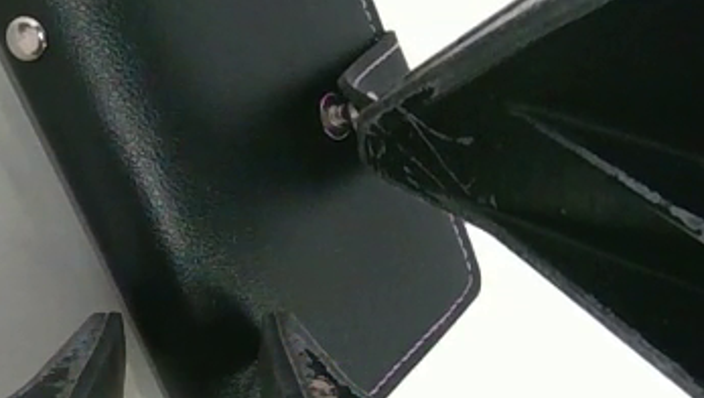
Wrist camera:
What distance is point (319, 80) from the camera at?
17.2 centimetres
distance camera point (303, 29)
17.0 centimetres
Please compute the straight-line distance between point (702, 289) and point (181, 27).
8.9 centimetres
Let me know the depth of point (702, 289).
12.1 centimetres
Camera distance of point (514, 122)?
13.1 centimetres
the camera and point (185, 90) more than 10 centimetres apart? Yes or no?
Yes
